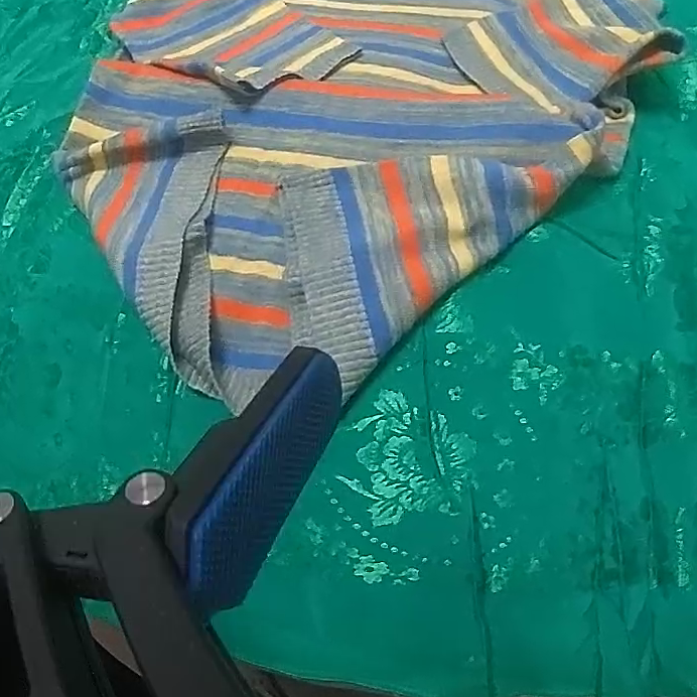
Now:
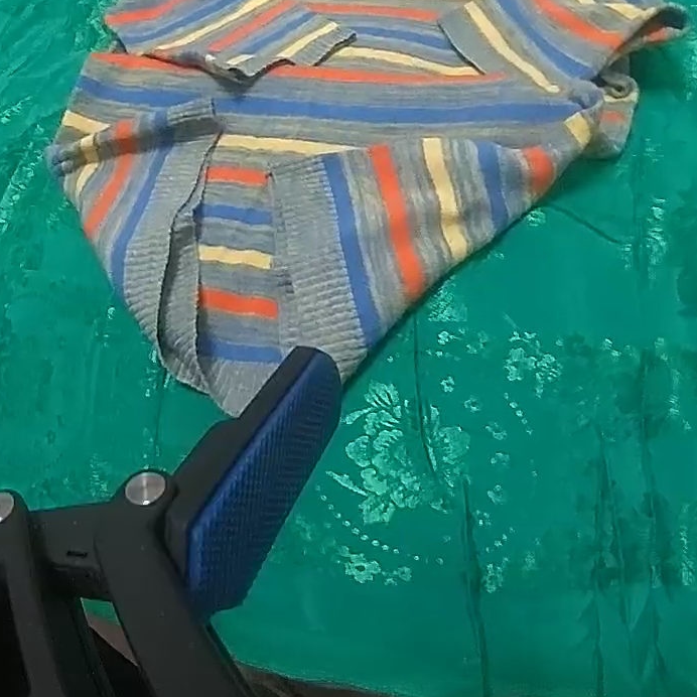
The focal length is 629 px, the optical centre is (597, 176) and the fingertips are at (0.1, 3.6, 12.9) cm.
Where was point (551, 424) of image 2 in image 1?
[554, 431]
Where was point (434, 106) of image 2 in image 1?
[440, 123]
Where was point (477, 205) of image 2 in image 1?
[483, 221]
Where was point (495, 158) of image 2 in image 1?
[500, 176]
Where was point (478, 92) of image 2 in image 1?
[483, 110]
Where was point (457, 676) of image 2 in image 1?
[463, 674]
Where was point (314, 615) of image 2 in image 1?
[320, 616]
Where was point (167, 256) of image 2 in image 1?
[179, 264]
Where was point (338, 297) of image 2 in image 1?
[350, 308]
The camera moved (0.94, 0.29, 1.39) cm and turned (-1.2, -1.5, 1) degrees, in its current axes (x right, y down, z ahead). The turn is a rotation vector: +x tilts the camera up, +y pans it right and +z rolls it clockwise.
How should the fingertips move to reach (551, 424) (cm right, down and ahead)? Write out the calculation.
In image 1: (554, 431)
Lens distortion: large, but it mostly cancels out here
Without the rotation = (554, 431) rotated by (1.2, 1.5, -1) degrees = (575, 416)
Parallax in x = 575 − 551 = 24 px
Pixels from centre = 575 − 597 = -22 px
Depth = (focal length × move right − pixels from centre × move ahead) ÷ parallax = (629 × 0.94 − (-22) × 1.39) ÷ 24 = (591.26 − (-30.58)) ÷ 24 = 621.84 ÷ 24 = 25.9 cm
Right of the camera ≈ -2.0 cm
Down from the camera ≈ 10.8 cm
Offset = (right, down, depth) − fingertips = (-2.0, 10.8, 25.9) − (0.1, 3.6, 12.9) = (-2.1, 7.2, 13.0) cm
Between the fingers? no
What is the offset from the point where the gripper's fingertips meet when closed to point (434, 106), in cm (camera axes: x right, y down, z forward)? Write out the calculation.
In image 1: (440, 123)
Lens distortion: small
Without the rotation = (440, 123) rotated by (1.2, 1.5, -1) degrees = (456, 113)
Parallax in x = 456 − 434 = 22 px
Pixels from centre = 456 − 597 = -141 px
Depth = (focal length × move right − pixels from centre × move ahead) ÷ parallax = (629 × 0.94 − (-141) × 1.39) ÷ 22 = (591.26 − (-195.99)) ÷ 22 = 787.25 ÷ 22 = 35.8 cm
Right of the camera ≈ -9.6 cm
Down from the camera ≈ -4.1 cm
Offset = (right, down, depth) − fingertips = (-9.6, -4.1, 35.8) − (0.1, 3.6, 12.9) = (-9.7, -7.7, 22.9) cm
Between the fingers? no
